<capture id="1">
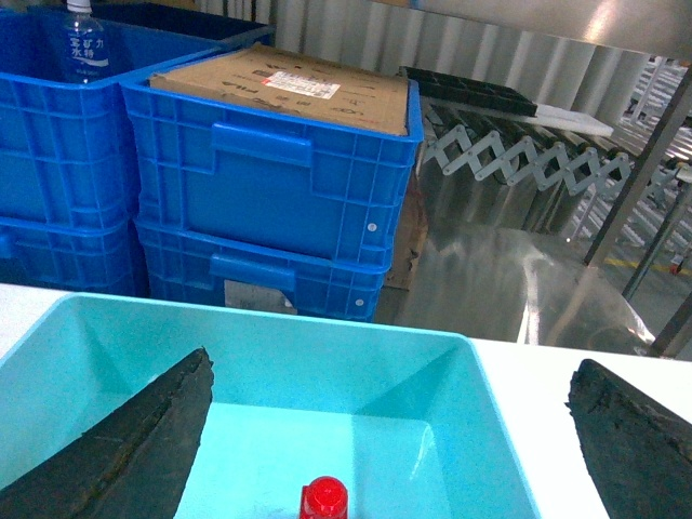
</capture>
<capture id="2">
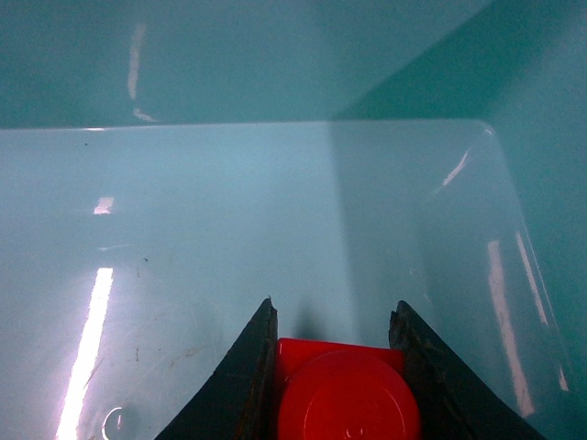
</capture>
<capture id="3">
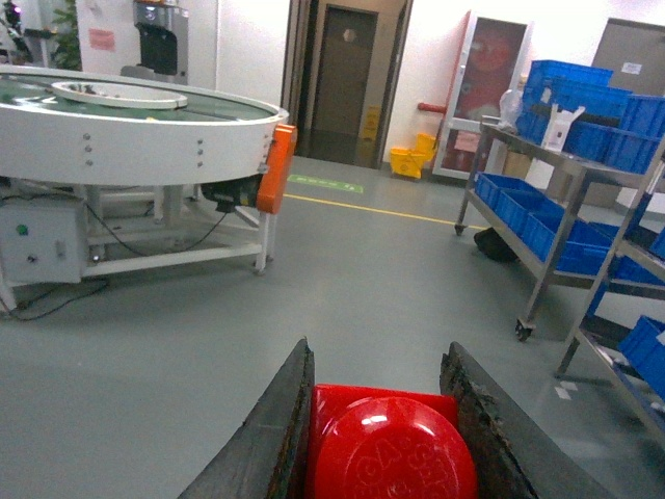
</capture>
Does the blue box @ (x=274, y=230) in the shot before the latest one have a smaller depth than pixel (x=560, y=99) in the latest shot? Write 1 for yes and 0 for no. 1
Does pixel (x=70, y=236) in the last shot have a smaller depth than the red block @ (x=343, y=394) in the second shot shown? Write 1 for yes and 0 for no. 0
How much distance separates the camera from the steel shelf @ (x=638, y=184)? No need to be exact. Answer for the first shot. 117 centimetres.
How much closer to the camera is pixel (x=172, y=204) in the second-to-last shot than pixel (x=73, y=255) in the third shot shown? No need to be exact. 150 centimetres.
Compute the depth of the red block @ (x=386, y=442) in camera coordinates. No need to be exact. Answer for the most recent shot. 7 centimetres.
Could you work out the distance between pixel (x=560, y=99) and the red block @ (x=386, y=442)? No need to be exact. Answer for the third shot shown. 283 centimetres.
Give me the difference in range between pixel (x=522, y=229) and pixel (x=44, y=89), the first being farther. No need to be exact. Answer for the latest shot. 42 centimetres.
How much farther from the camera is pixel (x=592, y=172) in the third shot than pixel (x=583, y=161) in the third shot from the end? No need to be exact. 39 centimetres.
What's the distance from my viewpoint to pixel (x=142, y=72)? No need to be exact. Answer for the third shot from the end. 49 centimetres.
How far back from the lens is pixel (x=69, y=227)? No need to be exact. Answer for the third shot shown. 159 centimetres.
